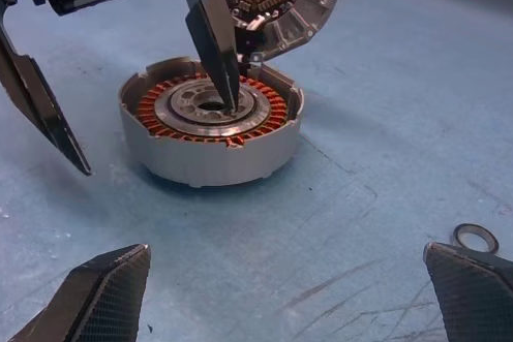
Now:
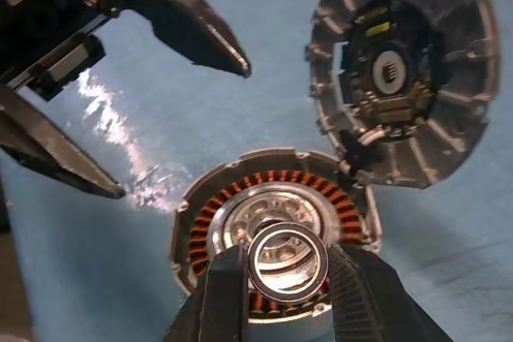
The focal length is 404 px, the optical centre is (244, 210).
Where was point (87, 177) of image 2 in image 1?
moved
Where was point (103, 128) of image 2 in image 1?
out of view
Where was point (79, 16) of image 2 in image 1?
moved
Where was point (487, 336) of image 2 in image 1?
out of view
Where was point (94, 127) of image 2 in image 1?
out of view
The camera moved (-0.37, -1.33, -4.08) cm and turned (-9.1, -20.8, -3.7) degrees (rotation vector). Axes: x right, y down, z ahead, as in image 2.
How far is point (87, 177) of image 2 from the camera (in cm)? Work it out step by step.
Match in image 1: it moved, so can't triangulate
Depth ≈ 12.7 cm
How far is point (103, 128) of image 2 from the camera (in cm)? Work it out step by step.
Match in image 1: out of view, so can't triangulate
Depth ≈ 29.3 cm
